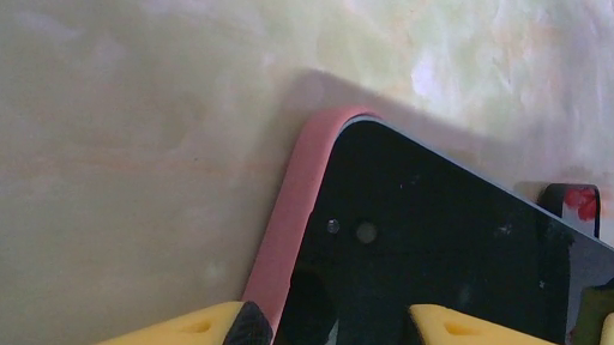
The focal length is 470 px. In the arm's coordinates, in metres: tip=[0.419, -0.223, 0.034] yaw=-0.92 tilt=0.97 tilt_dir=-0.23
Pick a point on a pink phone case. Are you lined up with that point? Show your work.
Pink phone case: pixel (266, 289)
Where the gripper would land, going straight down: (294, 289)
Error right in the image ≈ -0.005 m
Error up in the image ≈ 0.000 m
Image right, in the arm's axes = (cos(yaw), sin(yaw)) = (cos(-0.92), sin(-0.92)) = (0.606, -0.796)
Image up, in the arm's axes = (-sin(yaw), cos(yaw)) = (0.796, 0.606)
Move = error right × image right + error up × image up = -0.005 × (0.606, -0.796) + 0.000 × (0.796, 0.606) = (-0.003, 0.004) m
Goal = tip + move = (0.419, -0.223) + (-0.003, 0.004) = (0.416, -0.219) m
Length of the move = √((-0.003)² + 0.004²) = 0.005 m
Lined up (within 0.02 m)? 0.005 < 0.02, so yes
